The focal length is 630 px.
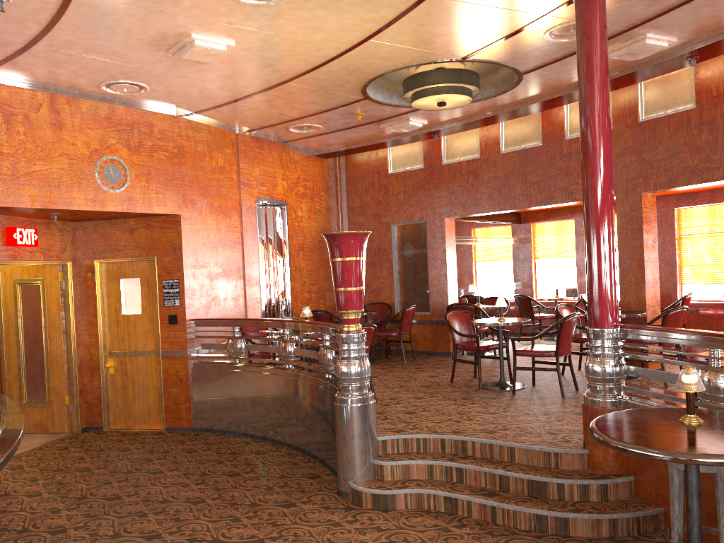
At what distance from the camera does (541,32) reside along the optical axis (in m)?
5.13

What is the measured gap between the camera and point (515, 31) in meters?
5.09

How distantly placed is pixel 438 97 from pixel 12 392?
232 inches

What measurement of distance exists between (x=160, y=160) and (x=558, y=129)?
15.9 feet

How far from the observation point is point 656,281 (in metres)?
7.16

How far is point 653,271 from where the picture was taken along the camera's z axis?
23.4ft

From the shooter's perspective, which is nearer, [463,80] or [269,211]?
[463,80]

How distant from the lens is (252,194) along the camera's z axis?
26.7 ft

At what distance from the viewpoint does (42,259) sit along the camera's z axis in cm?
680

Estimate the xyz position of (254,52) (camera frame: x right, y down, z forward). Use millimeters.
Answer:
(-904, -1920, 5289)

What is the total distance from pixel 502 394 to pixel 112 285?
4.59 m

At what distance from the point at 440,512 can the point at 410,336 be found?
471 cm

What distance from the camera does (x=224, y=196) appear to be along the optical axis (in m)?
7.74

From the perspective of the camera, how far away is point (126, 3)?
4.25 meters

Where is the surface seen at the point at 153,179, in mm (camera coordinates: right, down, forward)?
(-2255, -1082, 6767)

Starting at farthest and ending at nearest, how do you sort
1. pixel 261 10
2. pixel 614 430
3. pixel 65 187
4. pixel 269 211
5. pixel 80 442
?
1. pixel 269 211
2. pixel 80 442
3. pixel 65 187
4. pixel 261 10
5. pixel 614 430

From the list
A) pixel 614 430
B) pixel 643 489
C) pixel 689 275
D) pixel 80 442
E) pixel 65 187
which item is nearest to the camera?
pixel 614 430

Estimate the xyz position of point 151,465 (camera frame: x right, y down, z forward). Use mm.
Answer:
(-1966, 1732, 5859)

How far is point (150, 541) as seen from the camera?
414 centimetres

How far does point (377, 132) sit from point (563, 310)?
341 cm

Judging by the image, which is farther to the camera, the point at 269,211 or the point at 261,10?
the point at 269,211

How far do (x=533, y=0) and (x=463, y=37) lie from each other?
78 centimetres

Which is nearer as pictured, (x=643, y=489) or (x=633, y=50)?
(x=643, y=489)
